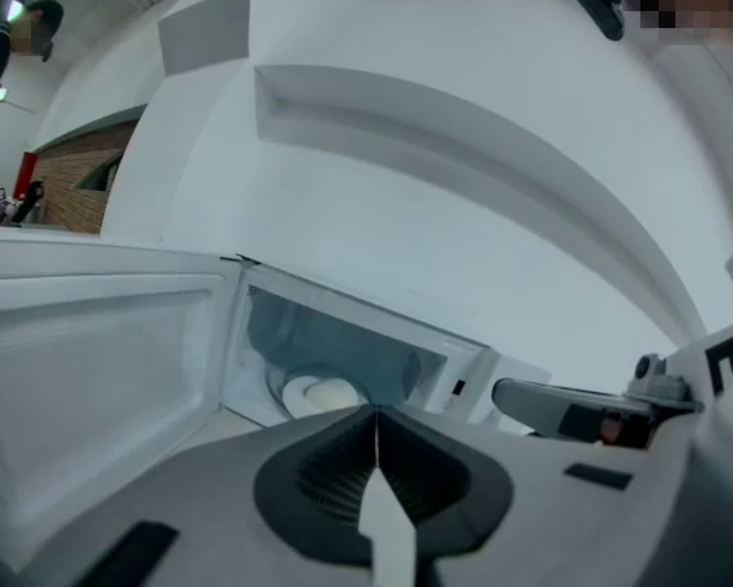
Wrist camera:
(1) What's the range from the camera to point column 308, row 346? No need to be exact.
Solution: 51cm from the camera.
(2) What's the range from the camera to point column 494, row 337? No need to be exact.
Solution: 52cm from the camera.
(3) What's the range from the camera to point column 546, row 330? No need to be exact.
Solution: 51cm from the camera.
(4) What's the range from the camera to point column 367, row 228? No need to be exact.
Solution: 53cm from the camera.
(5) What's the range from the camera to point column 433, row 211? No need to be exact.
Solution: 51cm from the camera.
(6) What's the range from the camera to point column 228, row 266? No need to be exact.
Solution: 22cm from the camera.
